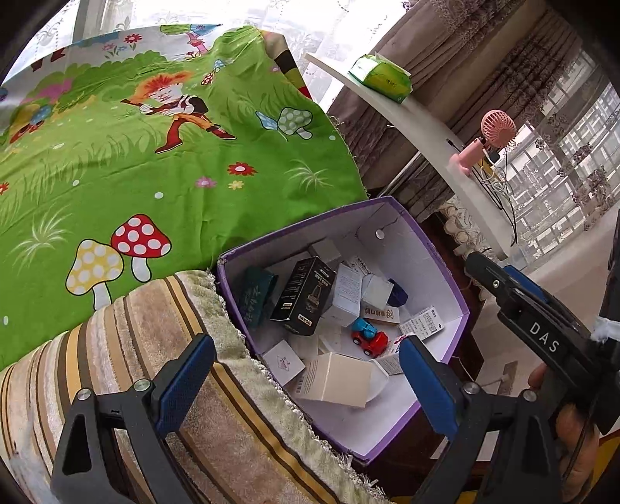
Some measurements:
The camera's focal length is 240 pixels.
closer to camera: the spot at pixel 469,173 or the spot at pixel 312,278? spot at pixel 312,278
closer to camera: the spot at pixel 357,160 or the spot at pixel 433,125? spot at pixel 433,125
closer to camera: the spot at pixel 374,318 or the spot at pixel 379,146? spot at pixel 374,318
More than 12 cm between the camera and the spot at pixel 190,396? Write 1 for yes and 0 for no. 0
Using depth, how far is the spot at pixel 374,318 from the spot at pixel 357,160, in cm? Roughly is fine. Digits only. 99
how far between the spot at pixel 312,278 and the spot at pixel 469,173
(Unit: cm) Roughly is fine. Digits only. 44
